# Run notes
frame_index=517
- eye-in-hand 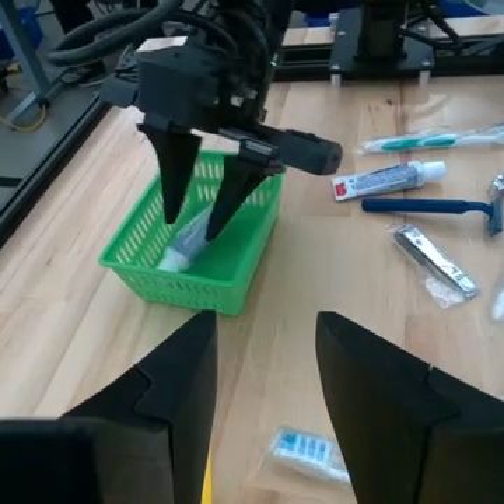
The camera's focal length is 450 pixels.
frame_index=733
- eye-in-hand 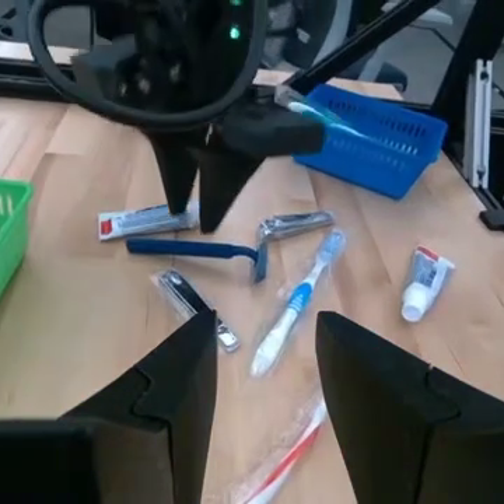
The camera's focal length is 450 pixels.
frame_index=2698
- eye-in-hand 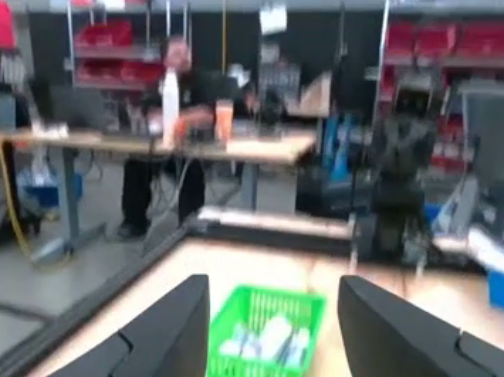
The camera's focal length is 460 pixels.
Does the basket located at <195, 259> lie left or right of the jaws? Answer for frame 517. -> The basket located at <195, 259> lies to the gripper's left.
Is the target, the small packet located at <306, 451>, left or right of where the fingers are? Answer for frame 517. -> To line up with the small packet located at <306, 451>, the gripper must shift right.
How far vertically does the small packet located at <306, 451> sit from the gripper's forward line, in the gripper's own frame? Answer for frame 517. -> Relative to where the jaws point in the wrist view, the small packet located at <306, 451> is 14.2cm down.
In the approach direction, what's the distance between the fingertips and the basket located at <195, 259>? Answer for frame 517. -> In the gripper's forward direction, the gap from the tips to the basket located at <195, 259> measures 27.7cm.
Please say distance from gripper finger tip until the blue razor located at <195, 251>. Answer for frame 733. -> The distance separating the blue razor located at <195, 251> from the fingertips is 25.7cm.
